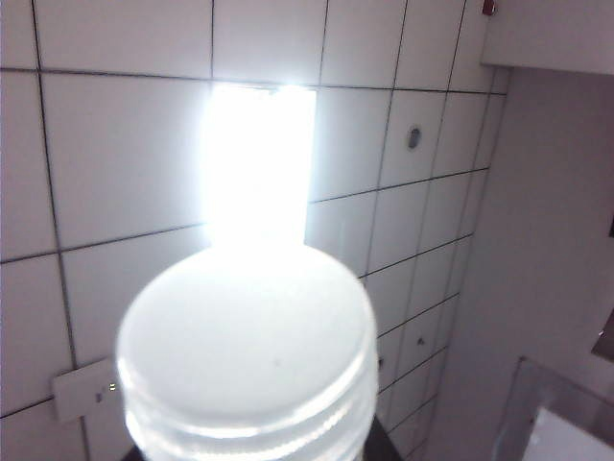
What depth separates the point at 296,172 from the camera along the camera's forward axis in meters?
2.23

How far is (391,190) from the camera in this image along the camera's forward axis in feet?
9.35

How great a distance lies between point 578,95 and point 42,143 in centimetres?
323.6

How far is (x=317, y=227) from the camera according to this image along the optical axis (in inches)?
97.56

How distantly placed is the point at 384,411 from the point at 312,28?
2945 mm

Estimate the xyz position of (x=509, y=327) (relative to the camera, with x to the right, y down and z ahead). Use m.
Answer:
(1.596, 0.791, 3.545)

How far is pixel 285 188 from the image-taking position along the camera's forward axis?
7.255 feet

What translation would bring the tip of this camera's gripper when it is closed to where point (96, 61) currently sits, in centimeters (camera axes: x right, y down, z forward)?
(-70.9, -59.2, 136.2)

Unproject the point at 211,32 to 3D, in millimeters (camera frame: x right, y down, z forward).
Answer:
(-393, -766, 1706)

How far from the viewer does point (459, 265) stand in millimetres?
3721

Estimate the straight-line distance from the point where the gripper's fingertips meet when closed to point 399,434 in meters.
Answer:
4.24

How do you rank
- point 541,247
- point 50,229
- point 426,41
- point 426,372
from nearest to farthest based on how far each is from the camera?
point 50,229, point 426,41, point 541,247, point 426,372

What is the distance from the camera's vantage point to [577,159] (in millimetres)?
3085

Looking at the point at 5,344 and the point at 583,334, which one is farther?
the point at 583,334

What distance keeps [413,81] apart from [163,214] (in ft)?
5.67

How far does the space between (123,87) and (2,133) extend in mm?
405

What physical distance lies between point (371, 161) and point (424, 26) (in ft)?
2.77

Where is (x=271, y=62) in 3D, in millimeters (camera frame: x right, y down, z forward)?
(-185, -741, 1954)

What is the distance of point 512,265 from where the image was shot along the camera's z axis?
3.49 meters

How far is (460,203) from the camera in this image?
3.46 metres

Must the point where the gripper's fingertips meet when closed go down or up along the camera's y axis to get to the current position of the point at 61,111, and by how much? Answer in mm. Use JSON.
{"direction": "up", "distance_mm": 420}

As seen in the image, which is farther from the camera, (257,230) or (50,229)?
(257,230)

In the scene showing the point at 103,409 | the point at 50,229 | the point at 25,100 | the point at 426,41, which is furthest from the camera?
the point at 426,41

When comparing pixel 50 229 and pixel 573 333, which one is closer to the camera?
pixel 50 229

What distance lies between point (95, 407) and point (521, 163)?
3201 millimetres

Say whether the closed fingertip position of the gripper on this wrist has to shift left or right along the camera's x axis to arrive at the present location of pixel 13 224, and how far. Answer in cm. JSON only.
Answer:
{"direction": "left", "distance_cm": 95.8}

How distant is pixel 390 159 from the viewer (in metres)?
2.75
